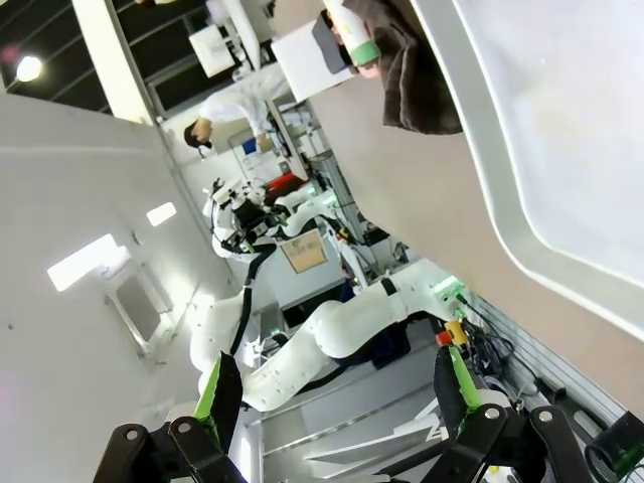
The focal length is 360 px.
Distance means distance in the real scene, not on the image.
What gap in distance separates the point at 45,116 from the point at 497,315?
3.630m

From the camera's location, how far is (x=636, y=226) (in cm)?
15.7

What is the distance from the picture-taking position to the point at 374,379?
3839 millimetres

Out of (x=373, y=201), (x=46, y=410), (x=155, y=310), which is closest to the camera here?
(x=373, y=201)

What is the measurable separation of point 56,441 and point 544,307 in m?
2.161

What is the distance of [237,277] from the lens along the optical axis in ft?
19.459

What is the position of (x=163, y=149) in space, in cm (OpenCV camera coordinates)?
(-256.5, -163.1, 545.0)

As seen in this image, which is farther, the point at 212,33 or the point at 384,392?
the point at 212,33

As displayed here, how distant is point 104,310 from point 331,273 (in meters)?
3.658

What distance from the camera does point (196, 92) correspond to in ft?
17.272

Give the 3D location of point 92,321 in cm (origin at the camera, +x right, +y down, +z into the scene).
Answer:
(-162.8, 50.9, 222.2)

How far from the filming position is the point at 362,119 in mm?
598

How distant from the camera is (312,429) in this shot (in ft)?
11.970

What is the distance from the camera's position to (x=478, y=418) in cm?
8.5

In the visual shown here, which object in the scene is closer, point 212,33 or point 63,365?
point 63,365

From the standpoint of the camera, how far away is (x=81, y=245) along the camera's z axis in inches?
97.41

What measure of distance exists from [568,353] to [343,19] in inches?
16.28

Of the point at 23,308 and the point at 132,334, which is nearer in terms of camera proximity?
the point at 23,308

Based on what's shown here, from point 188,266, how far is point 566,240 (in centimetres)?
471.8

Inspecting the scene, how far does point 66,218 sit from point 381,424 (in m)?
3.391

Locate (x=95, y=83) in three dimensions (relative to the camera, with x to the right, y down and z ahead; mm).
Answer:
(-3432, -2530, 4414)

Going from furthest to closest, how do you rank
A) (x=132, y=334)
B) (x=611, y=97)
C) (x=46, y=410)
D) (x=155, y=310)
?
1. (x=155, y=310)
2. (x=132, y=334)
3. (x=46, y=410)
4. (x=611, y=97)

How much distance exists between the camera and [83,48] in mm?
4154
